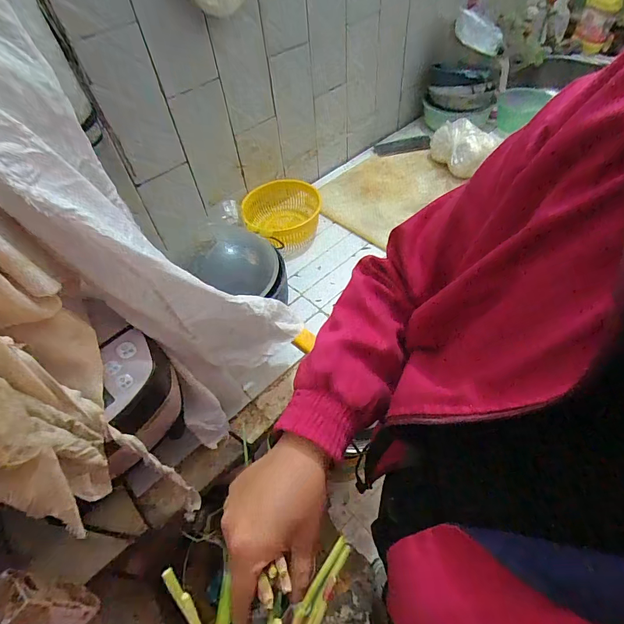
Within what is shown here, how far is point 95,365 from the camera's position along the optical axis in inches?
15.98

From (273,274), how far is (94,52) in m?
0.446

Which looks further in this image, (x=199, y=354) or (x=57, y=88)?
(x=199, y=354)

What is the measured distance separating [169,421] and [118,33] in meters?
0.612

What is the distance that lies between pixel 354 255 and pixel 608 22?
1.522m

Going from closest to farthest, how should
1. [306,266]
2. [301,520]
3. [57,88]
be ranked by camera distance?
[301,520], [57,88], [306,266]

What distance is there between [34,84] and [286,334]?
437 millimetres

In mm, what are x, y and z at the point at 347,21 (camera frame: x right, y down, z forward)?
(87, -707, 922)

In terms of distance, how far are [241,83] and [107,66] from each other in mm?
273

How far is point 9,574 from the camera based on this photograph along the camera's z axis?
42.4 centimetres

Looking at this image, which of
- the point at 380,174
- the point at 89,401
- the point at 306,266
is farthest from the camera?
the point at 380,174

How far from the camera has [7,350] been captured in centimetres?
31.6

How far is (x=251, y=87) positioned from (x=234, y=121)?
0.257ft

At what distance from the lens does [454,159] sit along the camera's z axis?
3.300 feet

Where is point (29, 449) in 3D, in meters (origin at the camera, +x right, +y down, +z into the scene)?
(-0.217, 0.106, 0.291)

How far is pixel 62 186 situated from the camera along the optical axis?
1.108 feet

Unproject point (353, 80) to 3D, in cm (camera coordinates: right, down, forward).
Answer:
(11.8, -66.7, 109.0)

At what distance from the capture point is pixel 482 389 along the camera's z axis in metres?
0.240

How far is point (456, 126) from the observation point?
104.2cm

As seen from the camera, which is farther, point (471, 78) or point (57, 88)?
point (471, 78)

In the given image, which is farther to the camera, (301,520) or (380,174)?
(380,174)

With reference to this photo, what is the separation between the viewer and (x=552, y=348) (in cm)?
20.7

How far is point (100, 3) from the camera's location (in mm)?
566
